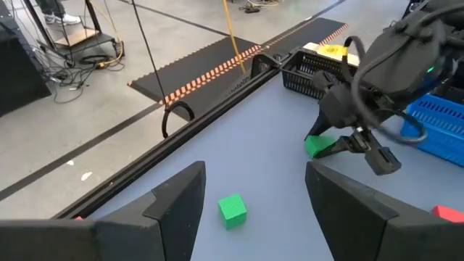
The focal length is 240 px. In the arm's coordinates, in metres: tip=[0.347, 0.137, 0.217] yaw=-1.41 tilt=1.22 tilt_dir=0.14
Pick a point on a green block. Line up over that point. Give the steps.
Green block: at (233, 209)
Spot straight below the gripper: below the image
Offset right in the image ≈ -0.004 m
Offset up in the image ≈ 0.096 m
Image right, in the arm's axes = (cos(yaw), sin(yaw)) = (cos(-1.41), sin(-1.41)) = (0.160, -0.987)
Image up, in the arm's axes = (-sin(yaw), cos(yaw)) = (0.987, 0.160)
Move = offset right · image right + offset up · image up = -0.004 · (0.160, -0.987) + 0.096 · (0.987, 0.160) = (0.094, 0.019) m
New position = tip + move = (0.347, 0.137) + (0.094, 0.019) = (0.441, 0.156) m
Length of the move = √(0.094² + 0.019²) = 0.096 m
Lined up to begin with (within 0.02 m)? 0.096 ≥ 0.02, so no
